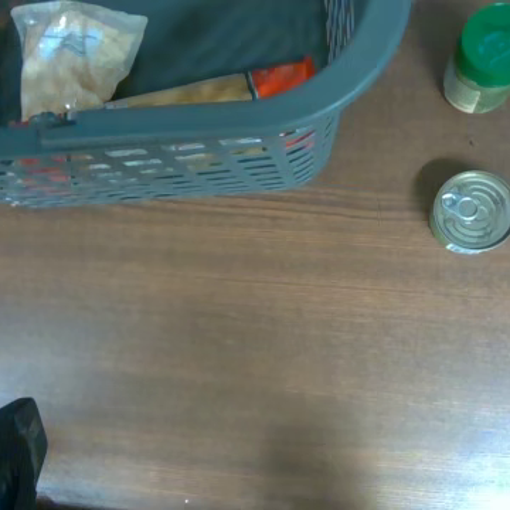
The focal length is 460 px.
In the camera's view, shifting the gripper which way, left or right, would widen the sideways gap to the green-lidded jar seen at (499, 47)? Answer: left
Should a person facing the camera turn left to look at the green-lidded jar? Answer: yes
